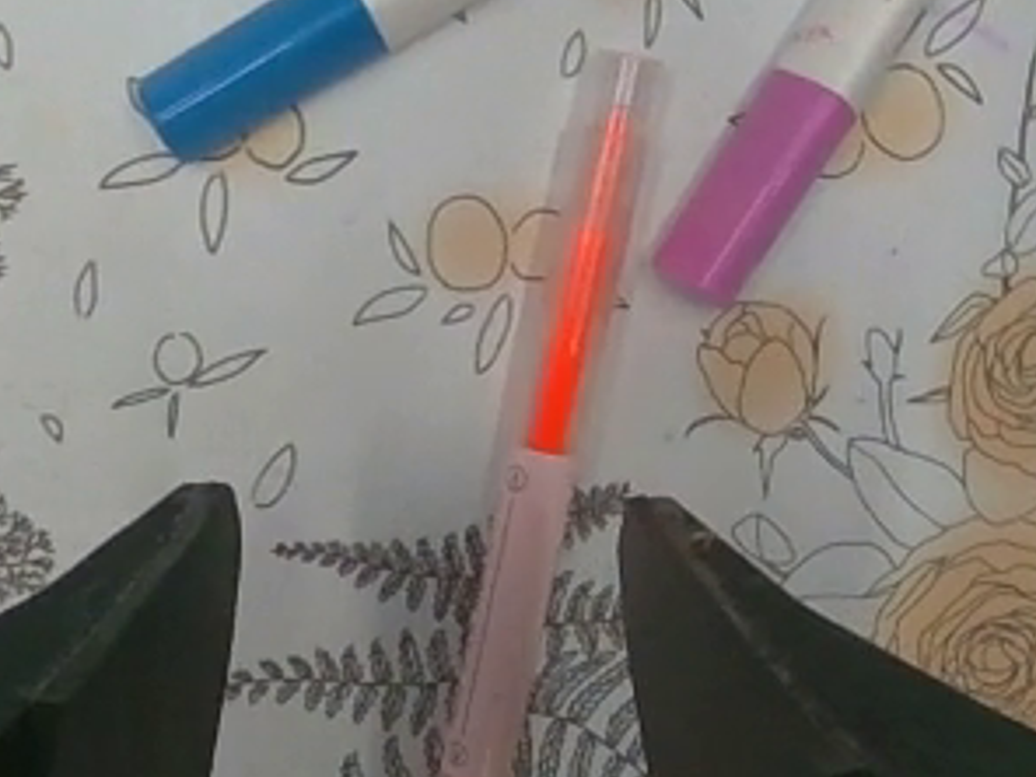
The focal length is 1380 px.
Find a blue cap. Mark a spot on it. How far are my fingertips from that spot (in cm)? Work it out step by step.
Where the fingertips would meet: pixel (425, 522), depth: about 14.9 cm
Blue cap: pixel (313, 36), depth: about 16.8 cm
Forward = object depth - fingertip depth = 16.8 - 14.9 = 1.9 cm
Right of the fingertips: about -1.4 cm
Down from the fingertips: about -5.7 cm
Distance = sqrt(forward^2 + right^2 + down^2) = sqrt(1.9^2 + (-1.4)^2 + (-5.7)^2) = 6.2 cm
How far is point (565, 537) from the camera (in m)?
0.19
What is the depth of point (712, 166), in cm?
18.0
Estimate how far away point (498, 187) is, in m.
0.18
